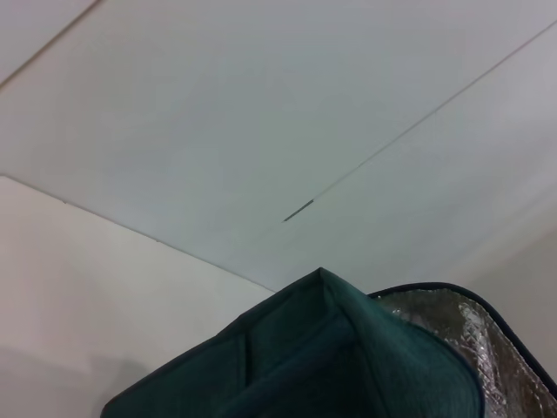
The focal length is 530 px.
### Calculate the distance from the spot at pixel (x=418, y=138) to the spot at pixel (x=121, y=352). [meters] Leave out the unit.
0.444

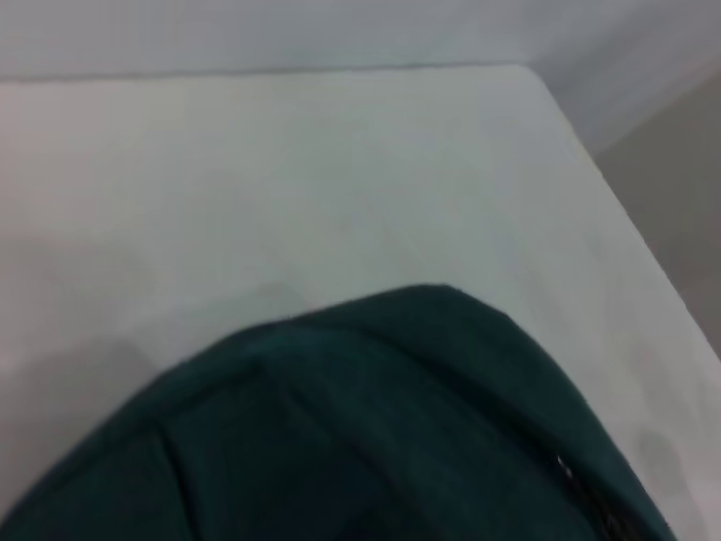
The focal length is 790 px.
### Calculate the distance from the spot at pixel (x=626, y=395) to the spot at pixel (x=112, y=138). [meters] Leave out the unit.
0.459

